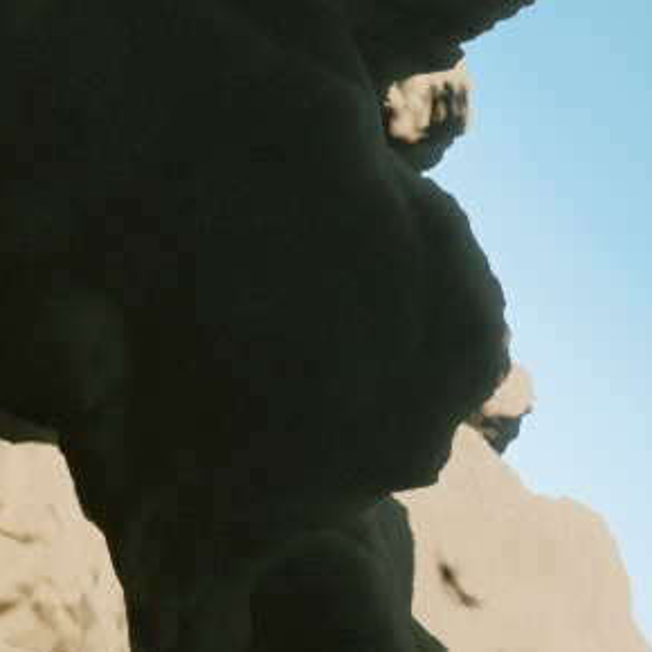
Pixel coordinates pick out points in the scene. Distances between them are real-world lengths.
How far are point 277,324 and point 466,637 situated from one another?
57.3m

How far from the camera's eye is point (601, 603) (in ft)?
265

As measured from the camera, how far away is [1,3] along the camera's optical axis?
1809 centimetres

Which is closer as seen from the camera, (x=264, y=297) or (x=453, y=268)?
(x=264, y=297)

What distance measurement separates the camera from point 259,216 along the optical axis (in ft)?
95.3

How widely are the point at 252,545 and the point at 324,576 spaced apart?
828 centimetres

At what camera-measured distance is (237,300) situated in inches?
1063

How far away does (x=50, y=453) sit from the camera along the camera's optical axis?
59.6 ft

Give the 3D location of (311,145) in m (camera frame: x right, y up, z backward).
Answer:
(-0.63, 7.44, -28.60)

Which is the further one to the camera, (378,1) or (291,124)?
(378,1)

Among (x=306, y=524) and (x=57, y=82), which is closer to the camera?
(x=57, y=82)

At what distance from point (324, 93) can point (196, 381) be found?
12.8m

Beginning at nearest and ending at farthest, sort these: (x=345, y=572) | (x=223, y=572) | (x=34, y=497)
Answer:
1. (x=34, y=497)
2. (x=223, y=572)
3. (x=345, y=572)

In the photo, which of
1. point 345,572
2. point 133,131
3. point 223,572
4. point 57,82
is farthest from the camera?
point 345,572

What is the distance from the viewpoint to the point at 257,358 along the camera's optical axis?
26.1 m

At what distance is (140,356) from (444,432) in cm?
1366

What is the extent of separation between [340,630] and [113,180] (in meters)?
25.1

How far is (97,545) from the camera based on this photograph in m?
17.9

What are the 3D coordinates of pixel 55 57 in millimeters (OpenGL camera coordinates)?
(-8110, 8056, -20486)

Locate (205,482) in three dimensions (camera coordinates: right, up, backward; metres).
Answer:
(-4.49, -5.62, -27.12)

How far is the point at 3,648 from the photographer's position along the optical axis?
524 inches

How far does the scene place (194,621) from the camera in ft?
95.4

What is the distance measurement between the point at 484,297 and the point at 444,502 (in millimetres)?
52861
